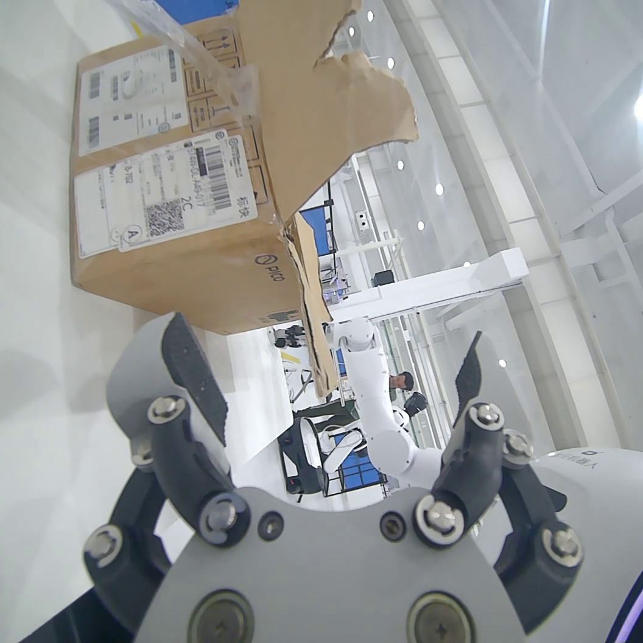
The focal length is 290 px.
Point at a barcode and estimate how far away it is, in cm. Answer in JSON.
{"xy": [162, 217], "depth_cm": 21.1}
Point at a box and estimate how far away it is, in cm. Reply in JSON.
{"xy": [187, 200], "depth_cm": 21.3}
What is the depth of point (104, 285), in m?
0.218
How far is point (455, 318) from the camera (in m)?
6.712
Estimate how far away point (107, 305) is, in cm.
23.8
